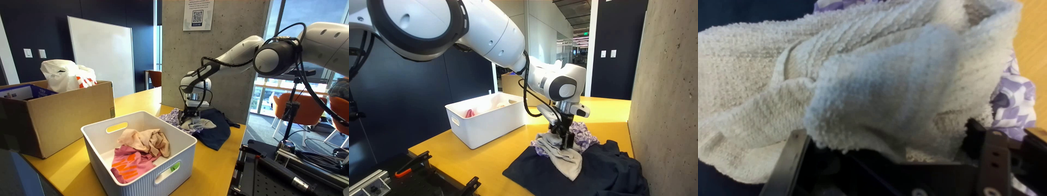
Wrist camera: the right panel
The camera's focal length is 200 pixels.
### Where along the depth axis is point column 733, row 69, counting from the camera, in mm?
Approximately 124 millimetres.

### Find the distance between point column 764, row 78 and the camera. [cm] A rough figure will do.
Approximately 13 centimetres.

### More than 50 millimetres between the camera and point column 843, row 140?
Yes.

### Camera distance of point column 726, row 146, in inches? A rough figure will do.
Approximately 5 inches.

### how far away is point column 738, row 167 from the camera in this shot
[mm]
Approximately 134 millimetres.

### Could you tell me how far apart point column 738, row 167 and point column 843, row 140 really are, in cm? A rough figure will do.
Approximately 9 centimetres.

